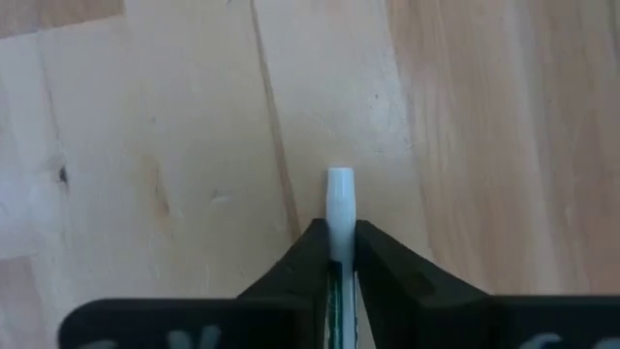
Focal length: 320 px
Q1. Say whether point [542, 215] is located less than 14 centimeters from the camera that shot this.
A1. Yes

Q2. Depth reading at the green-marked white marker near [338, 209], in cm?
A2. 10.4

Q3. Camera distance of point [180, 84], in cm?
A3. 10.4

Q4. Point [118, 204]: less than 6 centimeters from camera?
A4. No

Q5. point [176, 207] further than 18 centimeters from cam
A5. No

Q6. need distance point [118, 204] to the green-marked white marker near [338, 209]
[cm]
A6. 7.4

